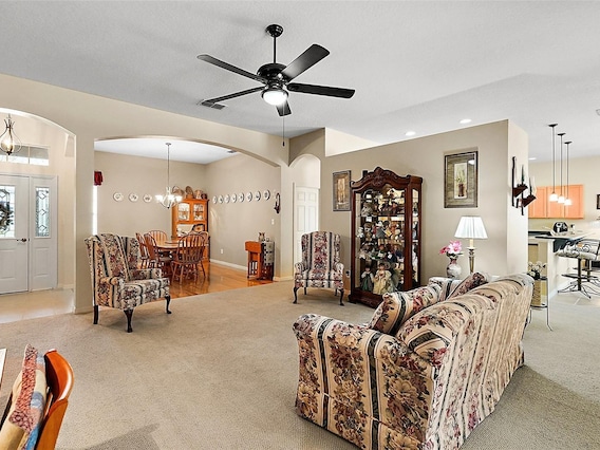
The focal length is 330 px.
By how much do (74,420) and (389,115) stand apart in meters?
5.22

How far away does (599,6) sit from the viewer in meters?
2.61

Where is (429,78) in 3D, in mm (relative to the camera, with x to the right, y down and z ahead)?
(1500, -1705, 3862)

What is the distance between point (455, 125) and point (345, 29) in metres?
3.66

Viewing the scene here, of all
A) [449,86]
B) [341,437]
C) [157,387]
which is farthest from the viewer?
[449,86]

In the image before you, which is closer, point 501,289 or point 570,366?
point 501,289

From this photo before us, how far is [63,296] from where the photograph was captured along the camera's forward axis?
5.25 m

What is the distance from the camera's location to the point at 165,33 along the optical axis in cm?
291

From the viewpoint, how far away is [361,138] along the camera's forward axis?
6779 mm

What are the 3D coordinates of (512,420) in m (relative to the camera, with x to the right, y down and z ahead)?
(1.37, 1.26, 2.16)

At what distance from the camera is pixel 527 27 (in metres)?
2.87

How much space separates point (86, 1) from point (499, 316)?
12.2ft

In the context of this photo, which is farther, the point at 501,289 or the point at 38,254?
the point at 38,254

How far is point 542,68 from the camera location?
11.8ft

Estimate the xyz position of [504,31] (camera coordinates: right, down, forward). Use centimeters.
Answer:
(177, -169, 292)

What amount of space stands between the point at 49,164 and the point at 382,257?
6037 millimetres

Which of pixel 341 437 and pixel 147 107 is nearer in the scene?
pixel 341 437

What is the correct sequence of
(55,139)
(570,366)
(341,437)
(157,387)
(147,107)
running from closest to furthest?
(341,437)
(157,387)
(570,366)
(147,107)
(55,139)

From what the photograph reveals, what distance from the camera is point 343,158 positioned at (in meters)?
5.80

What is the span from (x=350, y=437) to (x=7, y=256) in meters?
6.19

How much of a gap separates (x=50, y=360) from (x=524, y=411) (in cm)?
275

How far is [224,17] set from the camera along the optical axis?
2676 millimetres

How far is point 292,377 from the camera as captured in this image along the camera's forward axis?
2.66 m
